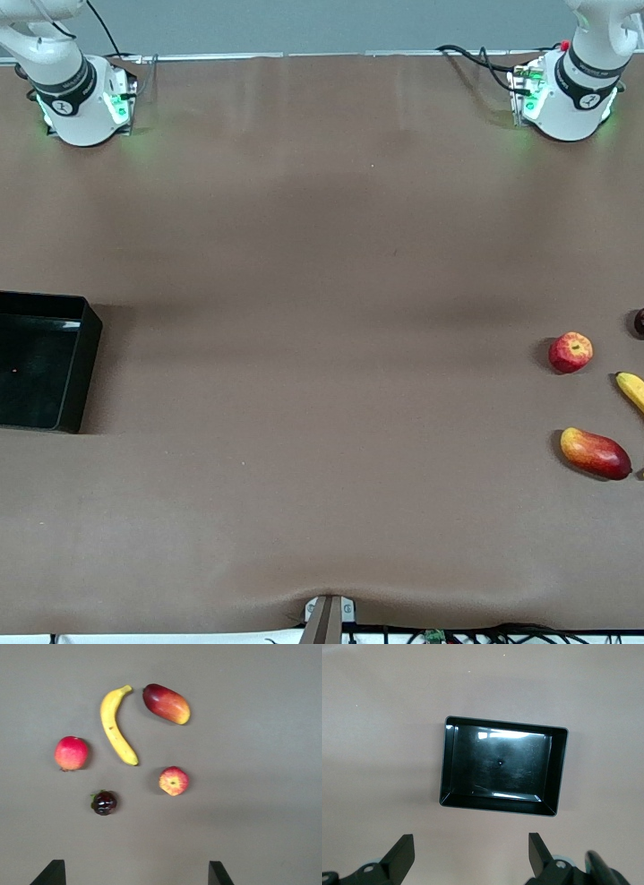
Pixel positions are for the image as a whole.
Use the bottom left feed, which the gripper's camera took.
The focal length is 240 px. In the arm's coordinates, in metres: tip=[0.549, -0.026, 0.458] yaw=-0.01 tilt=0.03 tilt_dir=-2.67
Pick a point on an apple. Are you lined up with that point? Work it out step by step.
Apple: pixel (174, 782)
Spot straight below the gripper: (152, 787)
Offset right in the image ≈ 0.051 m
Offset up in the image ≈ 0.021 m
Image right, in the arm's axes = (cos(yaw), sin(yaw)) = (cos(-0.01), sin(-0.01)) = (1.000, -0.010)
Image up, in the arm's axes = (-sin(yaw), cos(yaw)) = (0.010, 1.000)
Move = offset right × image right + offset up × image up = 0.051 × (1.000, -0.010) + 0.021 × (0.010, 1.000) = (0.051, 0.020) m
New position = tip + move = (0.549, -0.026) + (0.051, 0.020) = (0.600, -0.006) m
Length of the move = √(0.051² + 0.020²) = 0.055 m
Lined up (within 0.02 m)? 0.055 ≥ 0.02, so no
